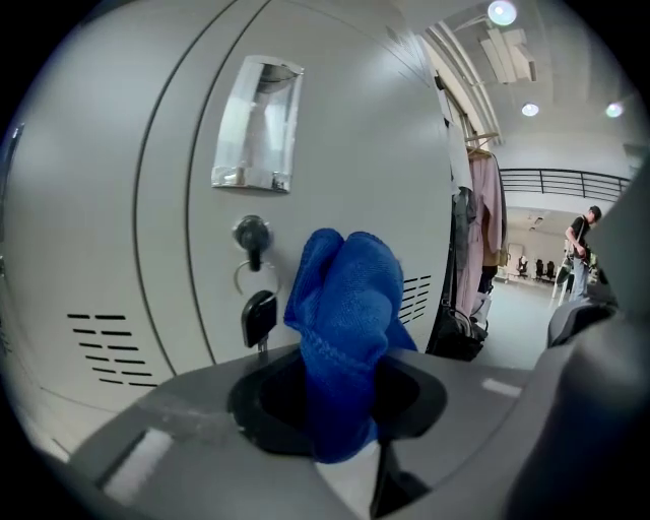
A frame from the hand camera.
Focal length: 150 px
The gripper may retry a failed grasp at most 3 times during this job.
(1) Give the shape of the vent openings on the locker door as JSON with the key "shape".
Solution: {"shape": "narrow horizontal slots"}
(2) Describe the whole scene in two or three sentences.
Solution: A gripper holds a folded blue cloth in front of a grey locker door with a key in its lock. To the right, clothes hang on a rack with a dark bag beneath them. Farther back, a person in a dark top stands in a bright room with a railed upper level.
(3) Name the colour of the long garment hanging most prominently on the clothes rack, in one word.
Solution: Pink
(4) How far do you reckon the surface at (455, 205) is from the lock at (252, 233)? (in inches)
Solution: 30.1 inches
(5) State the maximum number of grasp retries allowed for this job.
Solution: The gripper may retry a failed grasp at most 3 times.
